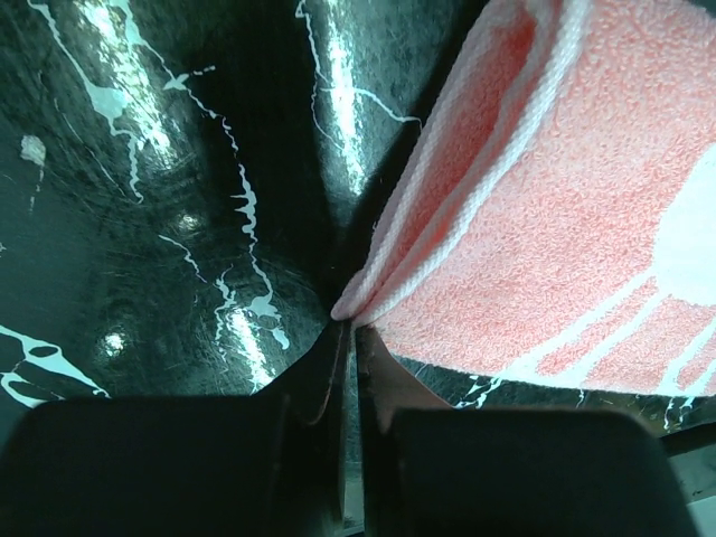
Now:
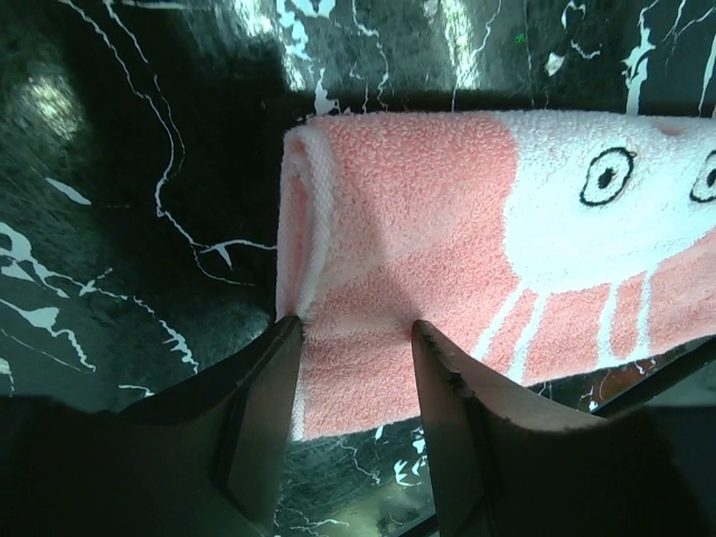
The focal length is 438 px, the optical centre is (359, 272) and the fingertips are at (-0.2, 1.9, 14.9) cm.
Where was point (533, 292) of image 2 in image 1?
[655, 284]
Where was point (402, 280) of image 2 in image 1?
[552, 220]
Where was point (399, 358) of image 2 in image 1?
[496, 312]
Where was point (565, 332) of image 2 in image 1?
[652, 346]
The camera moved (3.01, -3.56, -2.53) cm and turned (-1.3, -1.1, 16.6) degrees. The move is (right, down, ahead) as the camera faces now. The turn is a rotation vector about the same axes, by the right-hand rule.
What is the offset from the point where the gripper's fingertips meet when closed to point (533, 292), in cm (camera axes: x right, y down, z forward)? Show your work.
In image 1: (655, 284)
Lens distortion: small
Corrected for the turn = (655, 284) rotated by (1.3, 1.1, -16.6) degrees = (657, 187)
Disparity in x = 657 - 533 = 124 px
Pixels from centre = 657 - 359 = 298 px
Depth = (focal length * move right - pixels from centre * move ahead) / disparity = (438 * 3.01 - 298 * (-2.53)) / 124 = (1318.38 - (-753.94)) / 124 = 2072.32 / 124 = 16.7 cm
Right of the camera = (x - centre x) * depth / focal length = (533 - 359) * 16.7 / 438 = 6.6 cm
Down from the camera = (y - centre y) * depth / focal length = (292 - 272) * 16.7 / 438 = 0.8 cm
From the fingertips = (right, down, depth) - fingertips = (6.6, 0.8, 16.7) - (-0.2, 1.9, 14.9) = (6.8, -1.1, 1.8) cm
Would the fingertips close on that exact spot? no
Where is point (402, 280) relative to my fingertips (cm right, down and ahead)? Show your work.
In image 1: (552, 220)
Lens distortion: small
Corrected for the turn = (552, 220) rotated by (1.3, 1.1, -16.6) degrees = (538, 155)
Disparity in x = 538 - 402 = 136 px
Pixels from centre = 538 - 359 = 179 px
Depth = (focal length * move right - pixels from centre * move ahead) / disparity = (438 * 3.01 - 179 * (-2.53)) / 136 = (1318.38 - (-452.87)) / 136 = 1771.25 / 136 = 13.0 cm
Right of the camera = (x - centre x) * depth / focal length = (402 - 359) * 13.0 / 438 = 1.3 cm
Down from the camera = (y - centre y) * depth / focal length = (280 - 272) * 13.0 / 438 = 0.2 cm
From the fingertips = (right, down, depth) - fingertips = (1.3, 0.2, 13.0) - (-0.2, 1.9, 14.9) = (1.5, -1.7, -1.9) cm
Would the fingertips close on that exact spot? no
